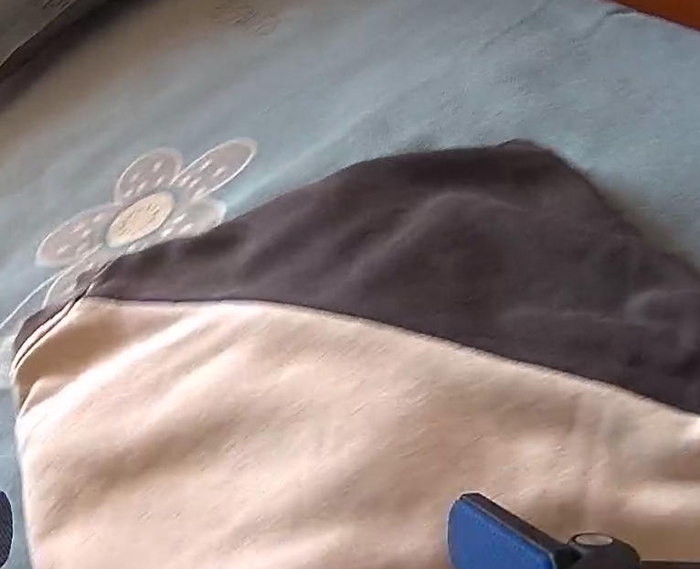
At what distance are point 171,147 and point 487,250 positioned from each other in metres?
0.293

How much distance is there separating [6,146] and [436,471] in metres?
0.582

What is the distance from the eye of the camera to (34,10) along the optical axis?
68.3 cm

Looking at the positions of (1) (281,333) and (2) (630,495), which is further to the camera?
(1) (281,333)

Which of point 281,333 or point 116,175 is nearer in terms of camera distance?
point 281,333

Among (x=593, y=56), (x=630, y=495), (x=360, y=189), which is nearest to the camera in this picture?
(x=630, y=495)

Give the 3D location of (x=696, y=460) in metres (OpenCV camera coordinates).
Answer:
(0.087, 0.041, 0.147)

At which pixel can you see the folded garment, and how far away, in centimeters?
(349, 442), 18.3 centimeters

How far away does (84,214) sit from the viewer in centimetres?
43.2

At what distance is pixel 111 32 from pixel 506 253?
0.643 m

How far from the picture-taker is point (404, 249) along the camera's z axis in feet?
0.768

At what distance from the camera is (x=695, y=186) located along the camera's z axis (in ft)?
0.816

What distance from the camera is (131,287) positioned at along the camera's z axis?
10.70 inches

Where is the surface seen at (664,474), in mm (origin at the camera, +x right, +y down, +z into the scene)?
(80, 45, 151)

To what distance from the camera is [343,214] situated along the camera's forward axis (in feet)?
0.865

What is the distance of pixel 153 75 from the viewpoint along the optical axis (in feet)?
1.820

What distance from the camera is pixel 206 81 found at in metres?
0.501

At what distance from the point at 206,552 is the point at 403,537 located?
57 mm
